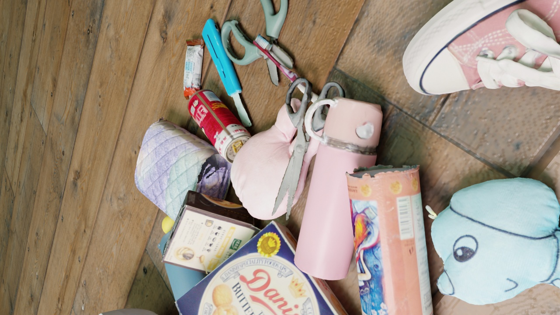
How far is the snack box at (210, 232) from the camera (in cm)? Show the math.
Edge pixels: (180, 210), (257, 233)
Actual span across the line of sight: about 12.0 cm
Span in pixels = sqrt((257 - 180)^2 + (233 - 210)^2) = 80 px
Focal length: about 400 px
Depth = focal length * actual span / span in pixels = 400 * 12.0 / 80 = 60.0 cm
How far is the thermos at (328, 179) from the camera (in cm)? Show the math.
Edge pixels: (347, 98), (315, 277)
Actual span across the line of sight: about 20.4 cm
Span in pixels = sqrt((347 - 315)^2 + (277 - 98)^2) = 182 px
Depth = focal length * actual span / span in pixels = 400 * 20.4 / 182 = 44.8 cm
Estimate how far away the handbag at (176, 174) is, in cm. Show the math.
Edge pixels: (145, 132), (224, 198)
Actual span across the line of sight: about 17.6 cm
Span in pixels = sqrt((224 - 145)^2 + (198 - 132)^2) = 103 px
Depth = focal length * actual span / span in pixels = 400 * 17.6 / 103 = 68.3 cm
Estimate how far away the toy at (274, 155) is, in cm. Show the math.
Edge pixels: (313, 138), (244, 207)
Actual span across the line of sight: about 12.9 cm
Span in pixels = sqrt((313 - 244)^2 + (207 - 138)^2) = 98 px
Depth = focal length * actual span / span in pixels = 400 * 12.9 / 98 = 52.7 cm
